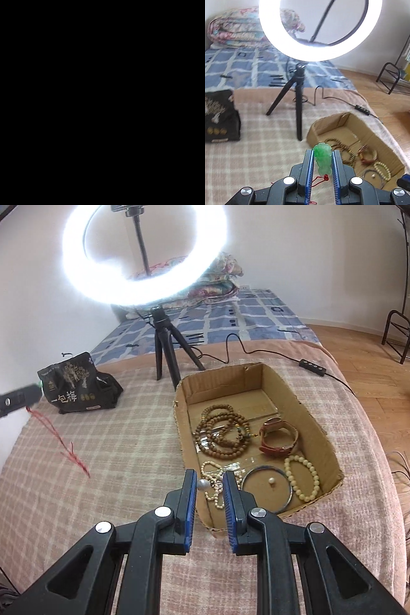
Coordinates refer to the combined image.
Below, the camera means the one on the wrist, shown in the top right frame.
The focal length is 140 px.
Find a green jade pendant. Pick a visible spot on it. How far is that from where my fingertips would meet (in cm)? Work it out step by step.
Where the fingertips would meet: at (321, 154), depth ≈ 13.1 cm
Green jade pendant: at (323, 161), depth ≈ 11.5 cm
Ahead = object depth - fingertip depth = 11.5 - 13.1 = -1.6 cm
Right of the fingertips ≈ 0.2 cm
Down from the fingertips ≈ 0.2 cm
Distance = sqrt(ahead^2 + right^2 + down^2) = sqrt((-1.6)^2 + 0.2^2 + 0.2^2) = 1.6 cm
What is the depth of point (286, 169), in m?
0.310
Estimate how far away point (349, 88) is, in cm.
75.2
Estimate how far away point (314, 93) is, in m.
0.581
